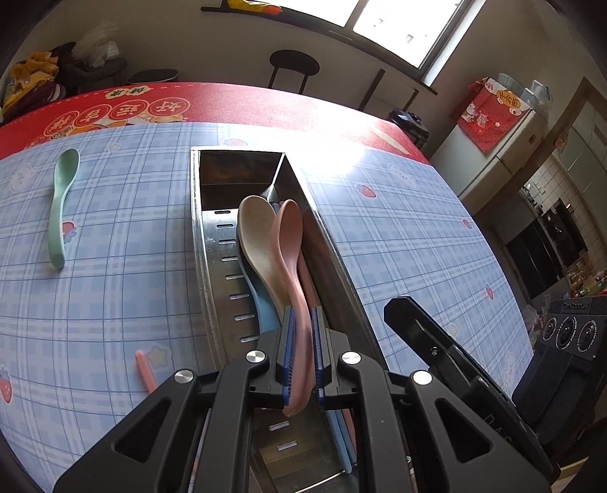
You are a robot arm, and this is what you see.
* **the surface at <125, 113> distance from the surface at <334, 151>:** 34.3 cm
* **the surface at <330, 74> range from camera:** 100.5 cm
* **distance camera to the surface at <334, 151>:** 33.6 cm
